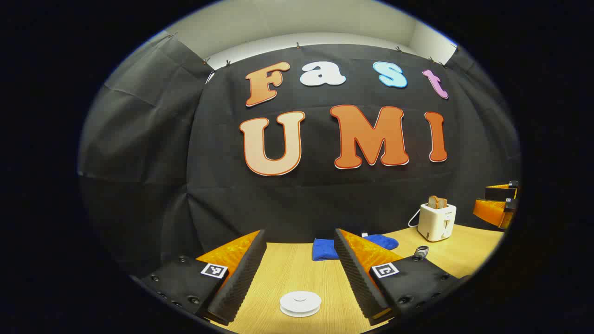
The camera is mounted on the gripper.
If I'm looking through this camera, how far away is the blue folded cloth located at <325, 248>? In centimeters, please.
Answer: 49.2 cm
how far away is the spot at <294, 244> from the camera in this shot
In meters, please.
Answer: 0.616 m
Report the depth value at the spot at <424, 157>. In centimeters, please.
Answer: 49.2 cm
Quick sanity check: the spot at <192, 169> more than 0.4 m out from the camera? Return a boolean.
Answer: True
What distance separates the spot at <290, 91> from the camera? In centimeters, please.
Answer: 64.7 cm
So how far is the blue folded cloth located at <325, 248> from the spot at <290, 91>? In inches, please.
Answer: 32.2 in
